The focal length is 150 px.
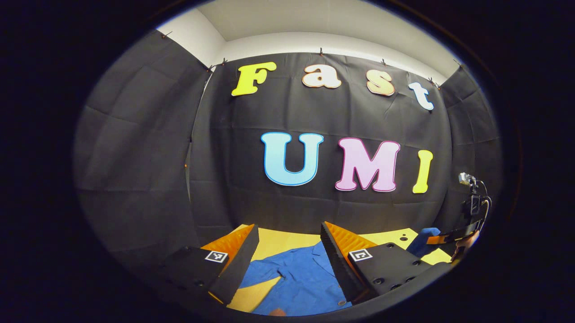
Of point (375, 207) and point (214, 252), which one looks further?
point (375, 207)

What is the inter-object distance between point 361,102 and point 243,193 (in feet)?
2.875

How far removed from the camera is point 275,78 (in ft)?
2.307

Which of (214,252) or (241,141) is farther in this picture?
(241,141)

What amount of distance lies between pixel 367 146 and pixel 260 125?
57.7 cm

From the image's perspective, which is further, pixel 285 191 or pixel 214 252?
pixel 285 191

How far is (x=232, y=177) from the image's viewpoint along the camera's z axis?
79.5 cm

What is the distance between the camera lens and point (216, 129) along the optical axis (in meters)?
0.782

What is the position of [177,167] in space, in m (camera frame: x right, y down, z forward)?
(-0.696, 0.016, 0.706)

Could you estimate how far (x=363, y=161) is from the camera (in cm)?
64.4

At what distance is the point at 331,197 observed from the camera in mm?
727

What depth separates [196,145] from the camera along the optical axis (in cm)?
79.5

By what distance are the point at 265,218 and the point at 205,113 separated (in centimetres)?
86.0

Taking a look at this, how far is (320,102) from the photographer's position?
68.9cm

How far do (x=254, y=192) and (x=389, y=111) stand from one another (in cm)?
93.8

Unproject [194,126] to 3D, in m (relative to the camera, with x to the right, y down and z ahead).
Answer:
(-0.630, -0.296, 0.789)

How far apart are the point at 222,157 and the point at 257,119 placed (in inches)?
12.85

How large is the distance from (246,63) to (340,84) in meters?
0.646

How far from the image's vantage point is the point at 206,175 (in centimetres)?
81.2

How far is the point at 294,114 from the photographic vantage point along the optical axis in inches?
28.17

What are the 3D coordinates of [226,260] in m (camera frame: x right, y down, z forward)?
(-0.039, 0.068, 0.065)
